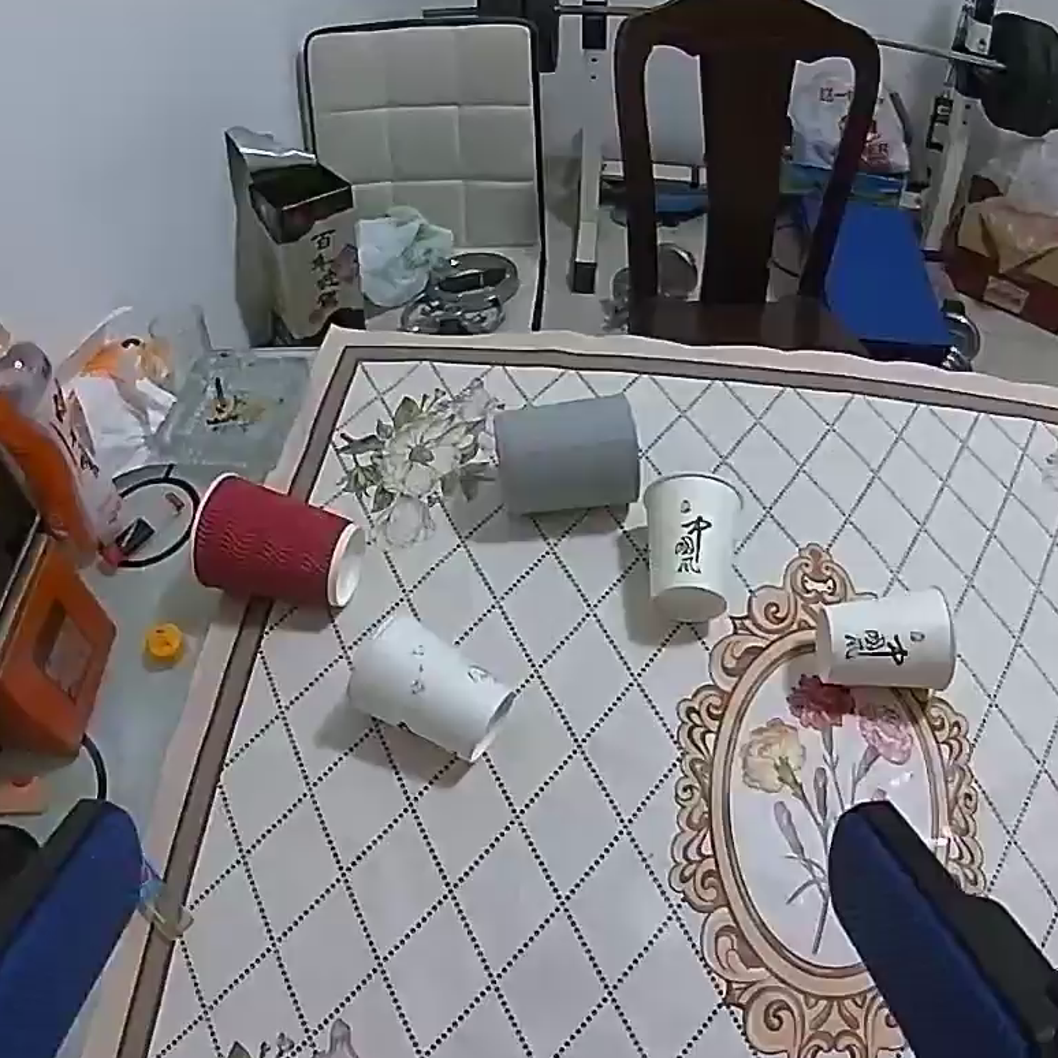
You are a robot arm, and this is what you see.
[request] A robot computes the horizontal offset from the white paper cup located at (416,680) to the ornate medallion located at (781,747) in image pixels, with x increasing rightward. Is that offset negative or positive?
[reply] positive
[request] If the red ribbed cup located at (256,543) and the grey cup located at (559,457) are sorted by x with reverse=True, which ends up last, the red ribbed cup located at (256,543) or the grey cup located at (559,457)?
[reply] the red ribbed cup
[request] If every pixel's x is replaced by image width minus x, does the red ribbed cup located at (256,543) then sit to the left or right of the grey cup located at (559,457)?
[reply] right
[request] Taking min over x of the image's centre point and the ornate medallion located at (781,747), which would be picked, the object or the centre?
[reply] the centre
